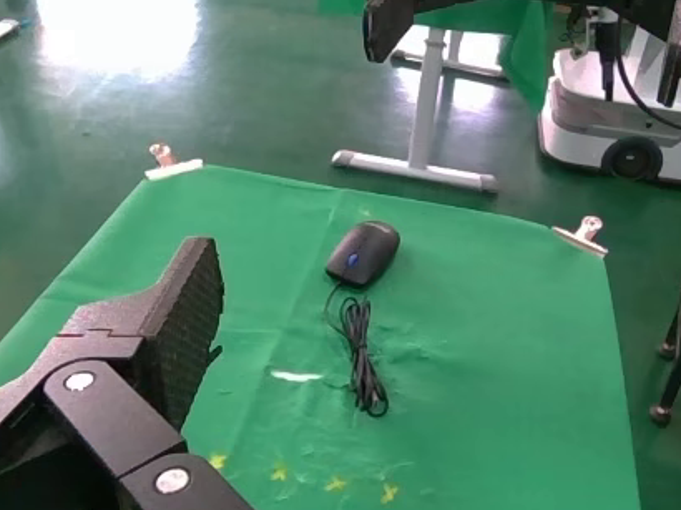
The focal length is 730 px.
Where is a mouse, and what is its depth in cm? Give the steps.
Position in the image: (362, 253)
Edge pixels: (344, 236), (384, 271)
Apparent size = sqrt((384 - 344)^2 + (271 - 236)^2) = 53 px
True size: about 6.3 cm
Depth = focal length * true size / apparent size = 730 * 6.3 / 53 = 86.8 cm
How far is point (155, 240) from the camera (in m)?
0.835
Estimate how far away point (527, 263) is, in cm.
84.5
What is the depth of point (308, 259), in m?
0.824
